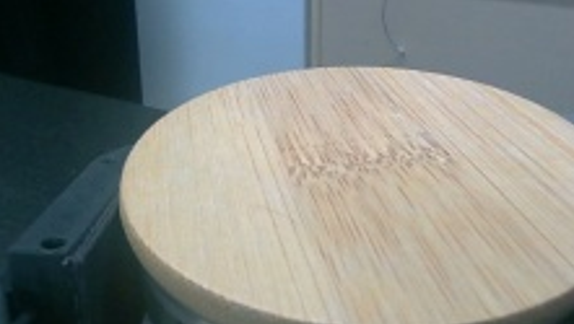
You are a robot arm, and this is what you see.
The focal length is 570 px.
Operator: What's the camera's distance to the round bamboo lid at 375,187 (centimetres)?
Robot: 7.1 cm.
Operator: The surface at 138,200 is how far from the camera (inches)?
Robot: 2.7 in.
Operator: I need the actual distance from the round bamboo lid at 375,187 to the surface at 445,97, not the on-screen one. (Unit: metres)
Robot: 0.030 m.
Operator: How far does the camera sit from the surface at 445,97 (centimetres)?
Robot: 9.2 cm.
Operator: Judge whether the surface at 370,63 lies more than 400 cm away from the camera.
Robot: No.
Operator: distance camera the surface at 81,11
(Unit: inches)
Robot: 60.8 in.
